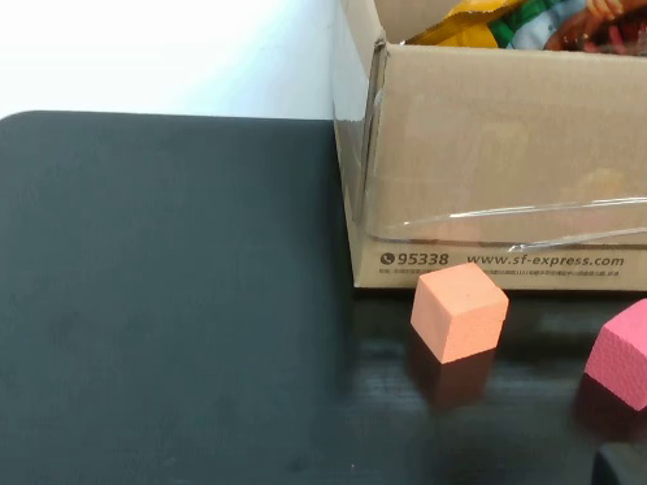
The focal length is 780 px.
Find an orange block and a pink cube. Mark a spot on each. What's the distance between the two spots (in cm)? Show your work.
Orange block: at (459, 314), depth ≈ 40.0 cm
Pink cube: at (643, 349), depth ≈ 39.1 cm
Gap in the image plane ≈ 9.1 cm
Depth gap = 40.0 − 39.1 = 0.9 cm
Distance = √(gap in the image plane² + depth gap²) = √(9.1² + 0.9²) = 9.1 cm
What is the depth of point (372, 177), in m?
0.41
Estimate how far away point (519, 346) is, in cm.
43.5
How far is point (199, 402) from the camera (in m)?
0.39
